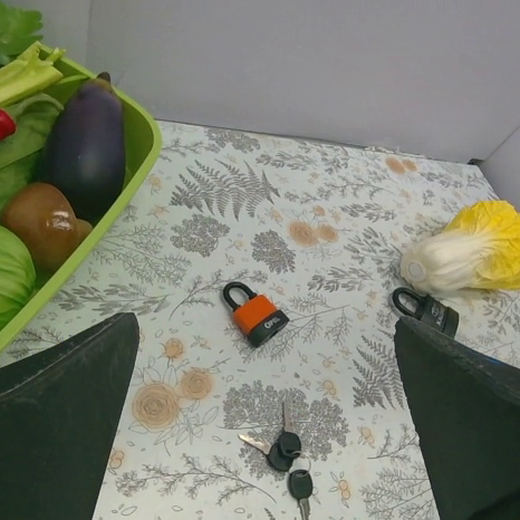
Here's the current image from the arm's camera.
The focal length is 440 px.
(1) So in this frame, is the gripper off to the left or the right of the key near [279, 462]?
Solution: Left
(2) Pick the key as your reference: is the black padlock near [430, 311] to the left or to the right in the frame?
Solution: Right
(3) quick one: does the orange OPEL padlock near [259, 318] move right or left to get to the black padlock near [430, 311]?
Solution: Right
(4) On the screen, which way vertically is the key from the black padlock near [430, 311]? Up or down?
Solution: Down
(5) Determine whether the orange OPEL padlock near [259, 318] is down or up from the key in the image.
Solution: Up
